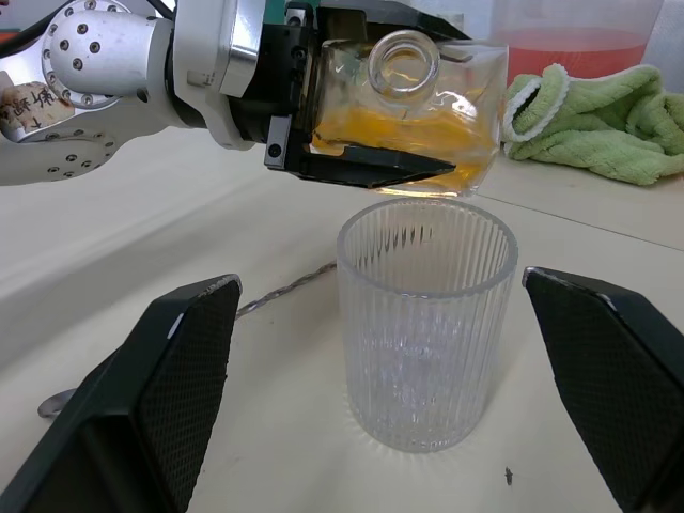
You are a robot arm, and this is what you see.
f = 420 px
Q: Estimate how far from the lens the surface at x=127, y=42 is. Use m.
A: 0.188 m.
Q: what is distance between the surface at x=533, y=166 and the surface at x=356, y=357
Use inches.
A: Best guess: 13.0 in.
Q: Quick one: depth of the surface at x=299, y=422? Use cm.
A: That's 20.4 cm.
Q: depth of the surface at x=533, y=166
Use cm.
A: The depth is 41.4 cm.
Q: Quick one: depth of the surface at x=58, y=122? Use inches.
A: 7.9 in from the camera.
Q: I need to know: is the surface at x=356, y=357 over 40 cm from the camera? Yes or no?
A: no
